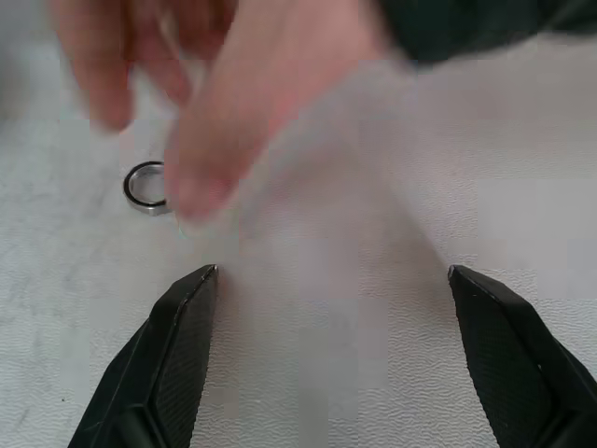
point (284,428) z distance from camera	9 cm.
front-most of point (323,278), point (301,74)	Point (301,74).
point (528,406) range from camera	7 cm.
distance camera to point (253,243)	12 cm.
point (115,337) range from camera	10 cm.
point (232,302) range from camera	11 cm.
